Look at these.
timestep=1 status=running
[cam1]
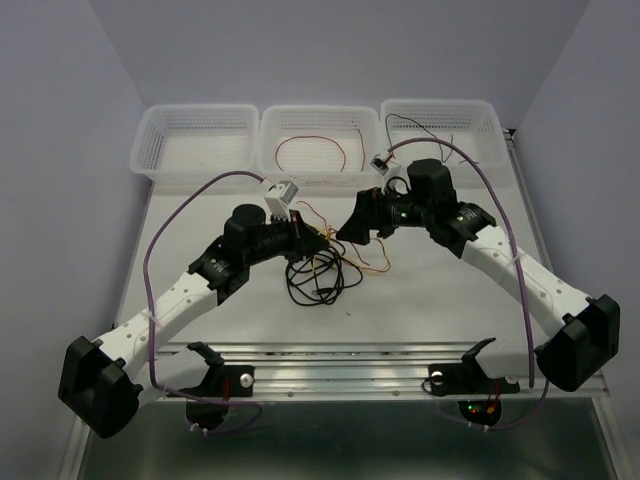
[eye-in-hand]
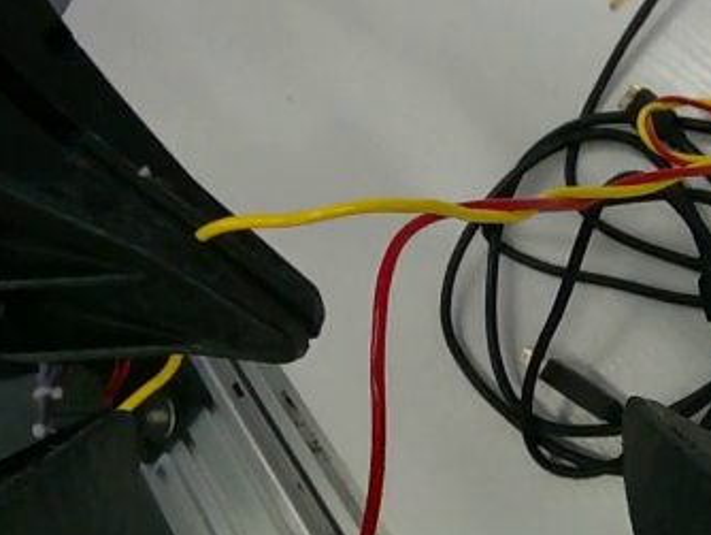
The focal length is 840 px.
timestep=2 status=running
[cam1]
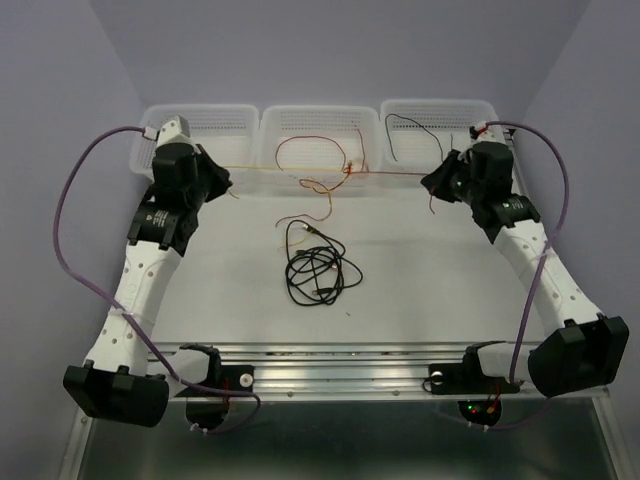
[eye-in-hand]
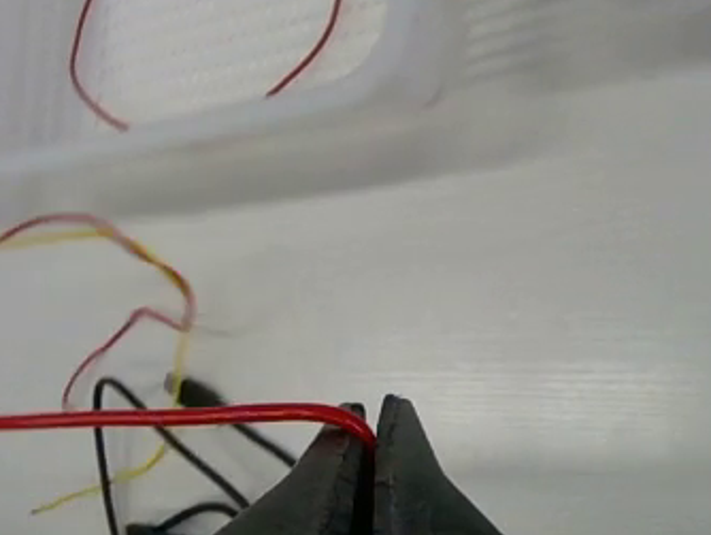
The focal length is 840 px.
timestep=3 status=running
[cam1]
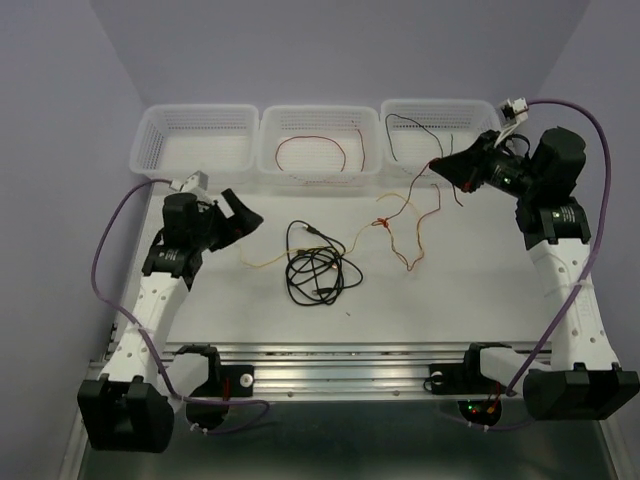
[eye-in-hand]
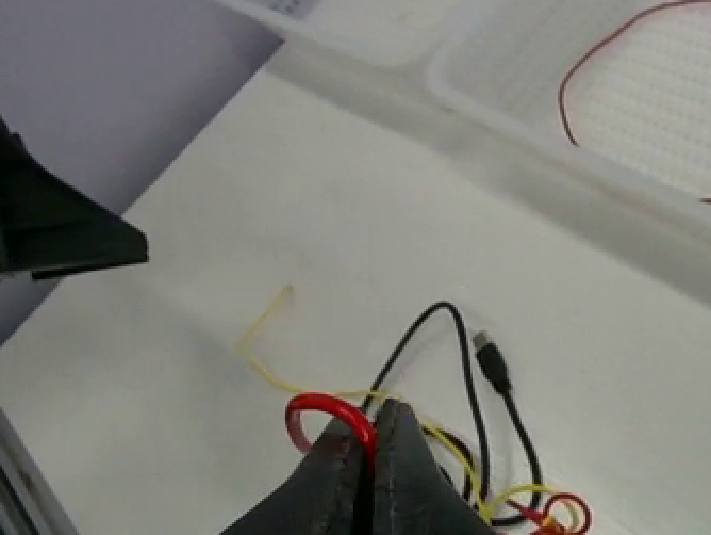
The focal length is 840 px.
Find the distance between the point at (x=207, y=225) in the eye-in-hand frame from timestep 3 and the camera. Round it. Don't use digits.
eighty-two centimetres
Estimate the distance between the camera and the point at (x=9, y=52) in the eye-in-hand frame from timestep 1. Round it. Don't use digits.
seventeen centimetres
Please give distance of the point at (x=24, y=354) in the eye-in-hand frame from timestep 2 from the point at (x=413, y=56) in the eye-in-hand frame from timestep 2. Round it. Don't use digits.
thirty-six centimetres
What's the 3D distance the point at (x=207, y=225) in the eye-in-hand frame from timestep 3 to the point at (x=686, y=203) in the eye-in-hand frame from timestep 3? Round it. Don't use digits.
forty-nine centimetres
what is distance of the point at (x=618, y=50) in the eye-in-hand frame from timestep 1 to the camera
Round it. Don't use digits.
thirty-seven centimetres
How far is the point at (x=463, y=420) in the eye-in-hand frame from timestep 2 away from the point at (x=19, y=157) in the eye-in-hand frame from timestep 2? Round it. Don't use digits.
twenty-six centimetres
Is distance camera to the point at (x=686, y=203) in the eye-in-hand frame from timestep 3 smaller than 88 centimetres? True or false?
true
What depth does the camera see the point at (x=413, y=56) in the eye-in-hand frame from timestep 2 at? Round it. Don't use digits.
thirty-three centimetres
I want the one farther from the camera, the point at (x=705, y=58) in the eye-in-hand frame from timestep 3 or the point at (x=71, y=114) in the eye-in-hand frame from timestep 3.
the point at (x=71, y=114) in the eye-in-hand frame from timestep 3
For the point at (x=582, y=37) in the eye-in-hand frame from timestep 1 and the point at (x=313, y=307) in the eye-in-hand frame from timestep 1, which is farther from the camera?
the point at (x=582, y=37) in the eye-in-hand frame from timestep 1
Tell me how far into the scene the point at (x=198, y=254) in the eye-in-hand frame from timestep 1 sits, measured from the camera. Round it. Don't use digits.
eighteen centimetres
